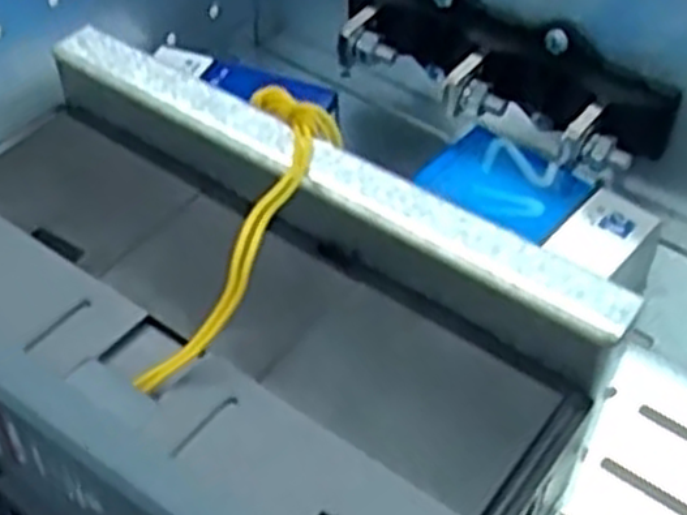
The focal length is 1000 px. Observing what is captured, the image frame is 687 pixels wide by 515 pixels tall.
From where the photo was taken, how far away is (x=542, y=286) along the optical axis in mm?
210

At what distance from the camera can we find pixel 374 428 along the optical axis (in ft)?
0.675

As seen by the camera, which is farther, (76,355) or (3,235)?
(3,235)

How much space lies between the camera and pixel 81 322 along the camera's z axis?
223mm

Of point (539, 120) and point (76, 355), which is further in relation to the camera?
point (539, 120)

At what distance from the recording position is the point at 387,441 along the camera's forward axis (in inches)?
8.01

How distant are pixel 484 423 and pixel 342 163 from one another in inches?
2.74

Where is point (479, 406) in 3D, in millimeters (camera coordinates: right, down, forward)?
(29, 31, 210)

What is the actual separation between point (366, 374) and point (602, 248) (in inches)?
7.12

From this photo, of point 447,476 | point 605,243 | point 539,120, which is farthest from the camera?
point 539,120

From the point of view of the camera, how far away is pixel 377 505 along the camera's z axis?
0.636ft

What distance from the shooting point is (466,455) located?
20.2 centimetres

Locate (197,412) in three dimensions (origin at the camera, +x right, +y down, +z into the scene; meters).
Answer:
(-0.030, 0.032, 0.207)

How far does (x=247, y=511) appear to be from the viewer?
0.628 ft

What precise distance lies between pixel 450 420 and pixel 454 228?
4.3cm

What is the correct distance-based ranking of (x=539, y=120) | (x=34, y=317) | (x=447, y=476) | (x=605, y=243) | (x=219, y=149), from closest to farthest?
(x=447, y=476) → (x=34, y=317) → (x=219, y=149) → (x=605, y=243) → (x=539, y=120)

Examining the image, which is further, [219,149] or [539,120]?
[539,120]

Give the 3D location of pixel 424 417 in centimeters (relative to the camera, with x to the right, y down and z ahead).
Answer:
(1.7, 3.3, 20.8)

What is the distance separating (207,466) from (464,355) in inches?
2.41

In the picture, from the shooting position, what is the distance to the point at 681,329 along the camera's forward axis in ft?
1.278

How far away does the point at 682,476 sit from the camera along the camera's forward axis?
349 millimetres

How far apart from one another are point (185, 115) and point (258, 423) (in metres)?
0.084
